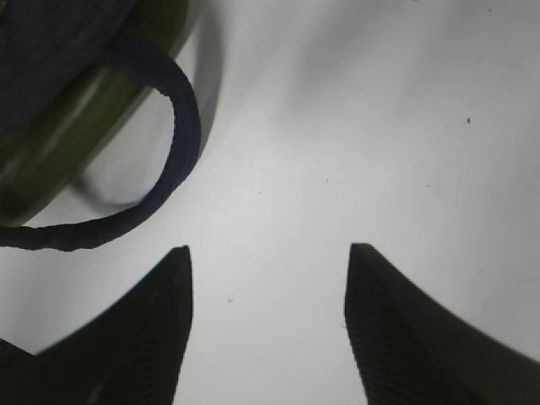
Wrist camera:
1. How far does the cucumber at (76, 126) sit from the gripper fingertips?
0.127 meters
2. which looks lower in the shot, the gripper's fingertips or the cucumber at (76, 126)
the gripper's fingertips
